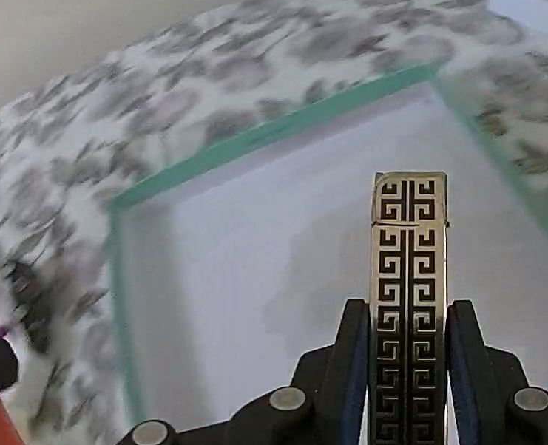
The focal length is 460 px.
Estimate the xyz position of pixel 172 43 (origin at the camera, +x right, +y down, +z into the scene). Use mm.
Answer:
(-114, -180, 442)

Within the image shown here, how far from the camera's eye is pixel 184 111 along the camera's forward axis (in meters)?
0.36

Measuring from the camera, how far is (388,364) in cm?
10.8

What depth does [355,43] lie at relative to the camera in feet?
1.15

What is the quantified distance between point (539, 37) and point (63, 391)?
1.429 ft

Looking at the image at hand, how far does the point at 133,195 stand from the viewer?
29.4 cm

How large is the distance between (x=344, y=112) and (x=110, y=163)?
7.84 inches

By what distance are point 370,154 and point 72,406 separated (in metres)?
0.25

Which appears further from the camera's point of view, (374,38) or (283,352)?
(374,38)

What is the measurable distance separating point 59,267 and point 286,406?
29.2 cm

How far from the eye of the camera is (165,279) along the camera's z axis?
278 mm

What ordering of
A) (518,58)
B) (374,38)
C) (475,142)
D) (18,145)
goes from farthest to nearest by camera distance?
(18,145)
(374,38)
(518,58)
(475,142)

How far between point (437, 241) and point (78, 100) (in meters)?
0.44

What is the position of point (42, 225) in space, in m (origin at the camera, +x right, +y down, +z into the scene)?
(-0.200, 0.006, 0.353)

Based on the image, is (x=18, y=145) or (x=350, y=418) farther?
(x=18, y=145)

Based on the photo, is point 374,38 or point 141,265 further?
point 374,38

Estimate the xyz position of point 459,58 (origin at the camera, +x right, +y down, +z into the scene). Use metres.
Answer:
(0.136, -0.125, 0.306)

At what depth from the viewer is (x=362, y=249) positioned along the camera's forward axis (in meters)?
0.24

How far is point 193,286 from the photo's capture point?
0.881 ft

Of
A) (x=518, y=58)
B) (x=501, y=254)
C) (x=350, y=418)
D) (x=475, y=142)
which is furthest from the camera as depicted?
(x=518, y=58)

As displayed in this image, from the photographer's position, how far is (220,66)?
0.39 meters

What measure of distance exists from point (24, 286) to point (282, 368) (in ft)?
0.64

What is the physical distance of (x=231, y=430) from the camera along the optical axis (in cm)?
7.6
